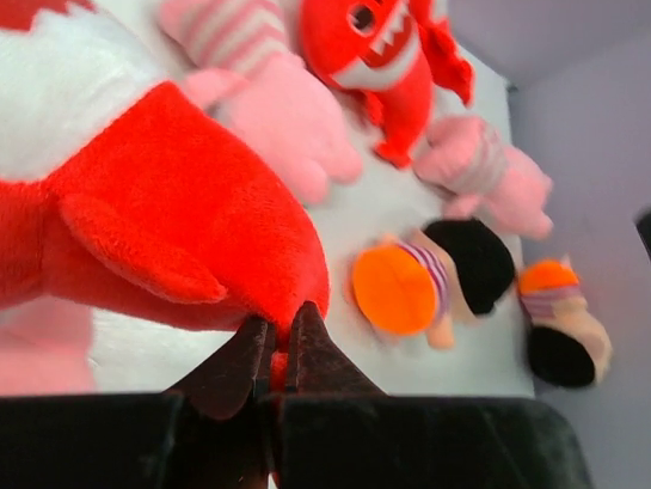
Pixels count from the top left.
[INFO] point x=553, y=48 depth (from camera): 70.9 centimeters
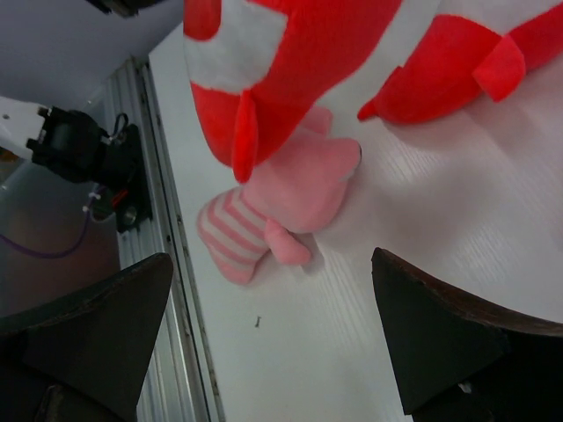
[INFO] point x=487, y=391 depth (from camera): 6.6 centimeters
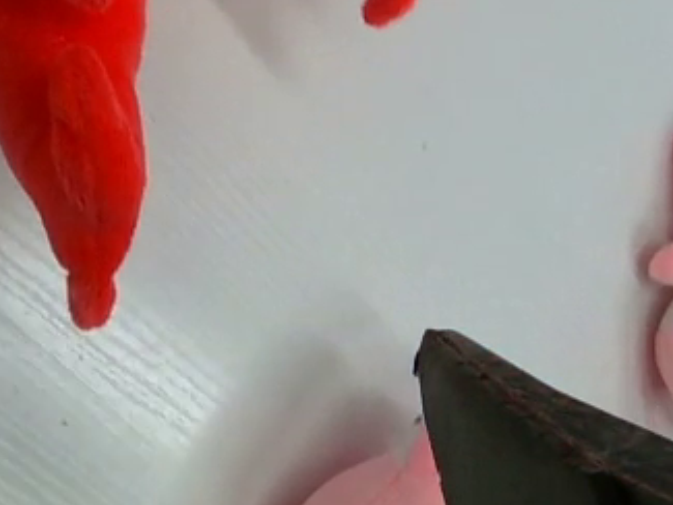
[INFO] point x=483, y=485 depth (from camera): 11.8 centimeters
